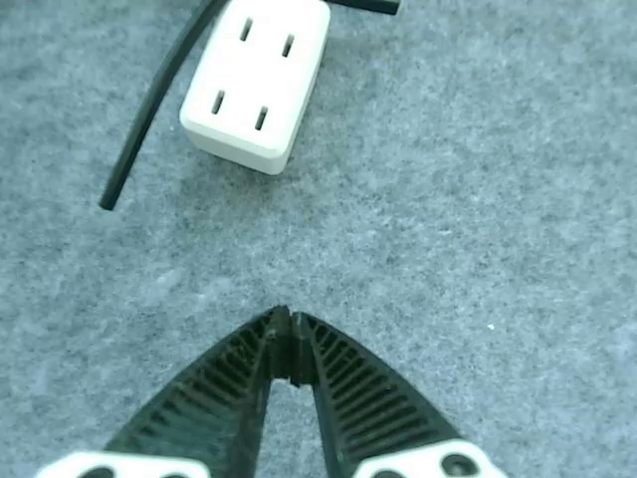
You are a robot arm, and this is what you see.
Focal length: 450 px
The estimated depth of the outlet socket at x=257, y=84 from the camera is 12 cm.
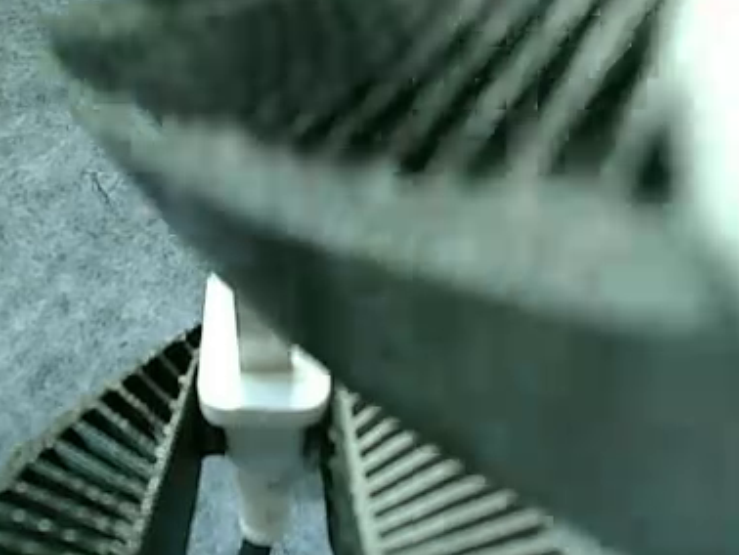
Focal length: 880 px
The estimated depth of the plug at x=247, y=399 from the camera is 11 cm.
